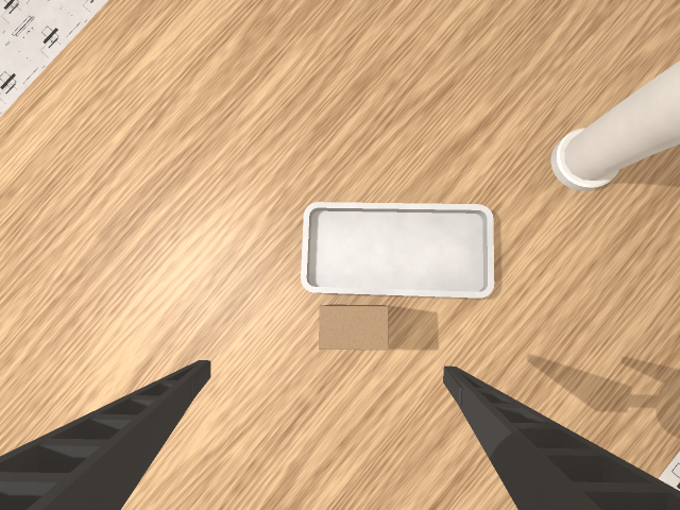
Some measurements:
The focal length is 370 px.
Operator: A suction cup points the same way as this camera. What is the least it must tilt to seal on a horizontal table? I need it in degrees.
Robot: ~8°.
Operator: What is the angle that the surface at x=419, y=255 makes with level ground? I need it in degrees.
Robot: ~0°.
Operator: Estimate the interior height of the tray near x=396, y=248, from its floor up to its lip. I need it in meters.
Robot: ~0.020 metres.
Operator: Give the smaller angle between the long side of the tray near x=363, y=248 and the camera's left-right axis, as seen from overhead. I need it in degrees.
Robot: ~2°.
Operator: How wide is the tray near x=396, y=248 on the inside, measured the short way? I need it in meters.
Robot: ~0.116 metres.
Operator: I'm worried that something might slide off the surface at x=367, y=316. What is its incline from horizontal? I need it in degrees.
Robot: ~0°.
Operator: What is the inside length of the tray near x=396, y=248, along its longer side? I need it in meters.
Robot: ~0.254 metres.
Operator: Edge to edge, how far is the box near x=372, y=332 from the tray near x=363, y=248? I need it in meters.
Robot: ~0.014 metres.
